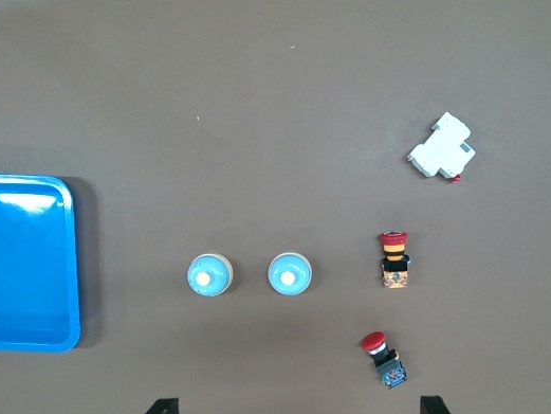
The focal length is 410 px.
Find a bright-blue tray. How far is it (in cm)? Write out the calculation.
Pixel: (32, 267)
Edge pixels: (33, 176), (33, 350)
Size in pixels = 350 - 176 = 174 px
Physical size ≈ 26.1 cm
Depth = focal length × physical size / size in pixels = 410 × 26.1 / 174 = 61.5 cm
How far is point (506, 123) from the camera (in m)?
0.568
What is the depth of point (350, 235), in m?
0.601
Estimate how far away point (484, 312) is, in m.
0.607
